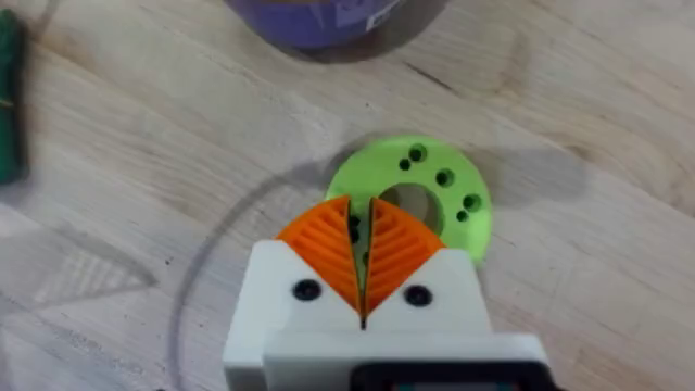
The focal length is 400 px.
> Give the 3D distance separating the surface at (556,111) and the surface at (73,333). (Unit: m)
0.307
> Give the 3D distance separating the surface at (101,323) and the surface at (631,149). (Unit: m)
0.320
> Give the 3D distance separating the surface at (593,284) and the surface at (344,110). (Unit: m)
0.173
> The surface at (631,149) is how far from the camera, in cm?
22.6
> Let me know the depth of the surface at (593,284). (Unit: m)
0.226
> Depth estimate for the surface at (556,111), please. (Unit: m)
0.226
